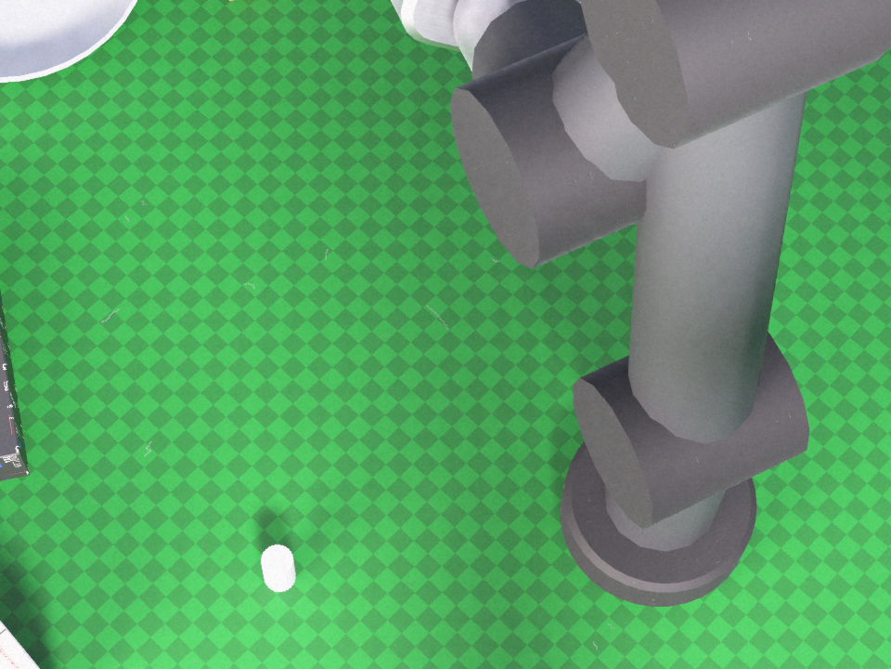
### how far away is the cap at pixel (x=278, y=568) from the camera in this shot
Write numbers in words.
one hundred eleven centimetres

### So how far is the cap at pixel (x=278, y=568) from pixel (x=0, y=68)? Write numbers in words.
thirty-nine centimetres

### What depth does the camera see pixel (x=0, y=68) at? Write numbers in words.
one hundred twenty-six centimetres

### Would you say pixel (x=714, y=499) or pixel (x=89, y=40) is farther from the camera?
pixel (x=89, y=40)

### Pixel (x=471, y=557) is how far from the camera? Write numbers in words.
one hundred fourteen centimetres

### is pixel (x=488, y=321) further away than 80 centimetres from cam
yes

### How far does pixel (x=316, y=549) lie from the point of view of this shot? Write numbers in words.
one hundred fourteen centimetres

